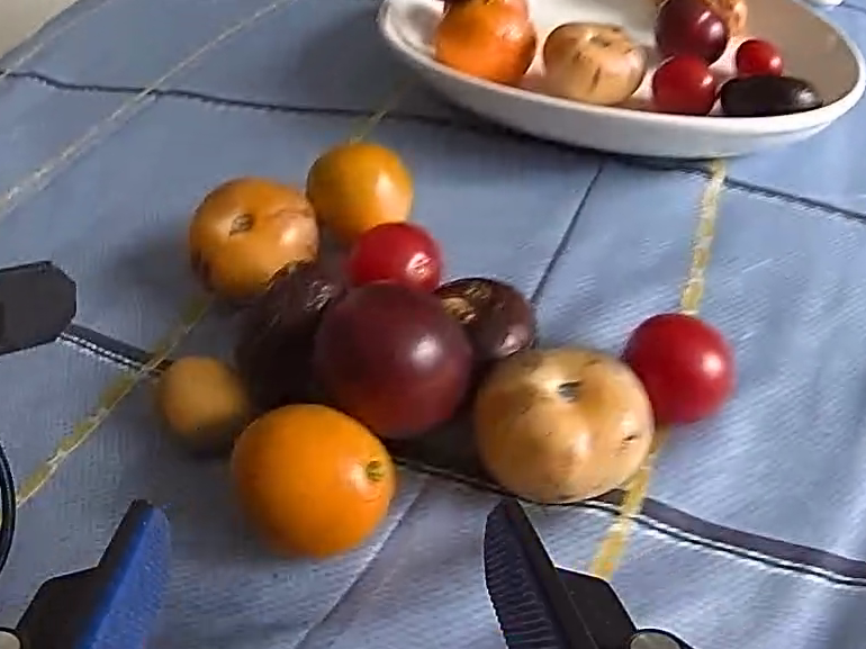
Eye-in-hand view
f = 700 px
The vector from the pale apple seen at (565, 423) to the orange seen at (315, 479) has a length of 5.9 centimeters.
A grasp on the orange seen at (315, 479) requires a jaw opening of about 3.6 centimeters.
